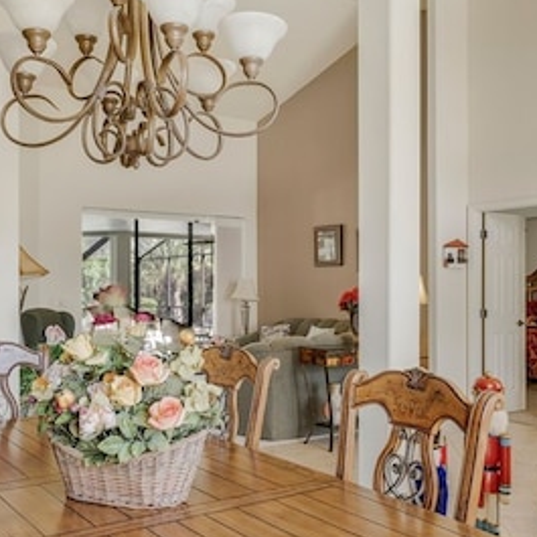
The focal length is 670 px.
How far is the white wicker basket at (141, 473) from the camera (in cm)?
156.7
